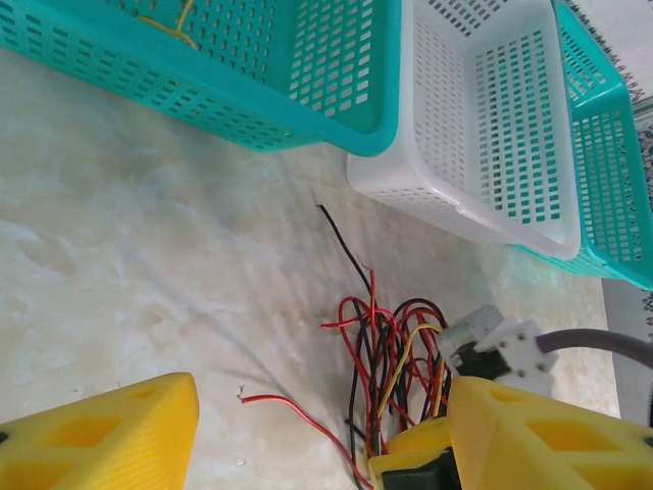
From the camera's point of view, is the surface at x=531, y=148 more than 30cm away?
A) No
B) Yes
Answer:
B
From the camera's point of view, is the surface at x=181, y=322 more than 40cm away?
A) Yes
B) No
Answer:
B
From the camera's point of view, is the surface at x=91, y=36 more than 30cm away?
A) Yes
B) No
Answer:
B
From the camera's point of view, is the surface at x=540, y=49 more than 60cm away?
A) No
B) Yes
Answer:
A
